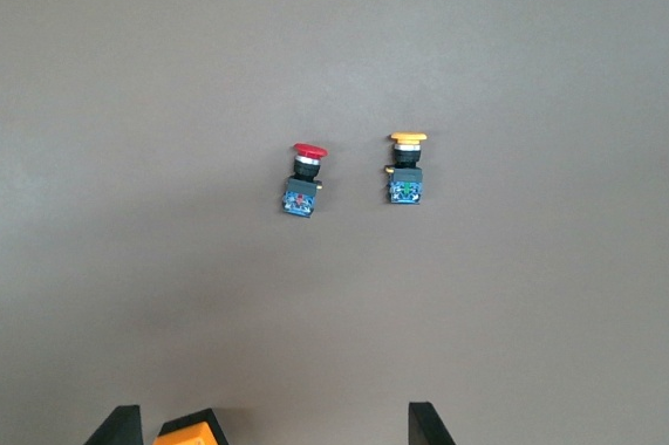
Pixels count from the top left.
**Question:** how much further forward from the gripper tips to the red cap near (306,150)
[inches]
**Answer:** 13.5

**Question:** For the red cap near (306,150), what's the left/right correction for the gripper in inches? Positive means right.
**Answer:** 0.6

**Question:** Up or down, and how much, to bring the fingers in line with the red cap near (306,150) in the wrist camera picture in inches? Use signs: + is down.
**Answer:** -4.9

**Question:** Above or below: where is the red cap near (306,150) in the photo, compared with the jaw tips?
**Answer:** above

